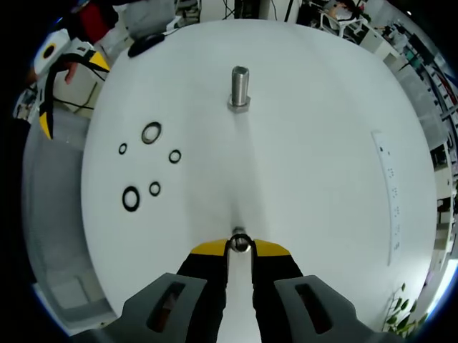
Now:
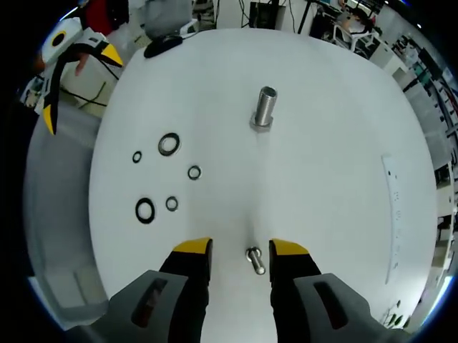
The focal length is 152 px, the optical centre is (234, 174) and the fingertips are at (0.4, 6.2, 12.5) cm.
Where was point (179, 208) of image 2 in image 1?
[162, 192]
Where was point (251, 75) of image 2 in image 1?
[230, 62]
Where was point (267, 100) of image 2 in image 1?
[239, 78]
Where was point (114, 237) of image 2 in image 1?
[105, 229]
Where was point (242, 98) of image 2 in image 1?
[220, 83]
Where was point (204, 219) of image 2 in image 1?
[187, 202]
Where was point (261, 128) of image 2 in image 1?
[239, 109]
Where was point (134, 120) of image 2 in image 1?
[120, 115]
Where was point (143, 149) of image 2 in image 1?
[128, 141]
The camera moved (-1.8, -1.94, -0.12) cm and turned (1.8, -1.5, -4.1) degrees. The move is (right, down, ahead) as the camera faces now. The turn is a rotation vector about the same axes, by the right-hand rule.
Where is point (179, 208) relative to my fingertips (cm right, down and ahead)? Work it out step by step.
In image 1: (162, 192)
Lens distortion: small
Corrected for the turn = (162, 192) rotated by (-1.8, 1.5, 4.1) degrees = (165, 192)
Disparity in y = 192 − 208 = -16 px
Pixels from centre = 192 − 174 = 18 px
Depth = (focal length × move down − pixels from centre × move ahead) ÷ disparity = (152 × (-1.94) − 18 × (-0.12)) ÷ (-16) = (-294.88 − (-2.16)) ÷ (-16) = -292.72 ÷ (-16) = 18.3 cm
Right of the camera ≈ -7.1 cm
Down from the camera ≈ 4.3 cm
Offset = (right, down, depth) − fingertips = (-7.1, 4.3, 18.3) − (0.4, 6.2, 12.5) = (-7.5, -1.9, 5.8) cm
Is that point where the fingertips would close? no
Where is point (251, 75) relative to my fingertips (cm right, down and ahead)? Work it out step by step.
In image 1: (230, 62)
Lens distortion: too large to triangulate
Depth by eye ≈ 22.8 cm
Right of the camera ≈ 3.0 cm
Down from the camera ≈ -17.7 cm
Offset = (right, down, depth) − fingertips = (3.0, -17.7, 22.8) − (0.4, 6.2, 12.5) = (2.6, -23.9, 10.3) cm
Is that point where the fingertips would close? no
